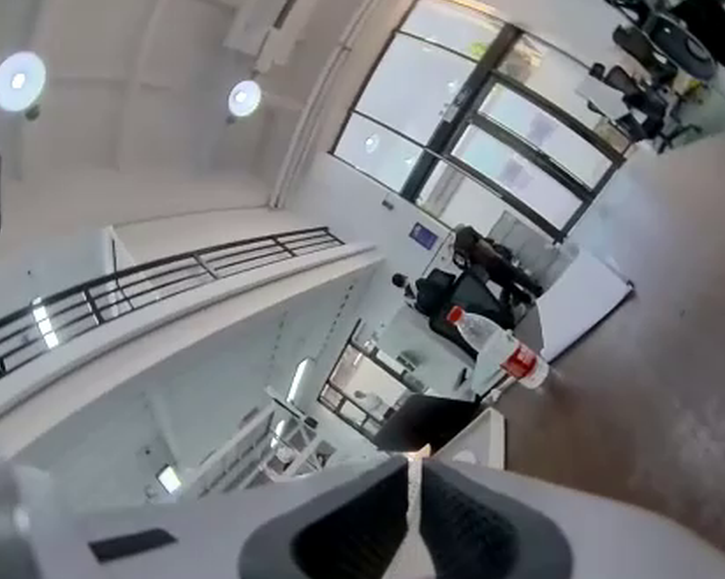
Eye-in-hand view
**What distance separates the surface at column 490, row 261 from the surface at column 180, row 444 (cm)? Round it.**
roughly 431 cm

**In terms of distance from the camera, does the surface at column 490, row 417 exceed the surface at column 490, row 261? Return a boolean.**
false

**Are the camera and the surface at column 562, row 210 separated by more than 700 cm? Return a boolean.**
false

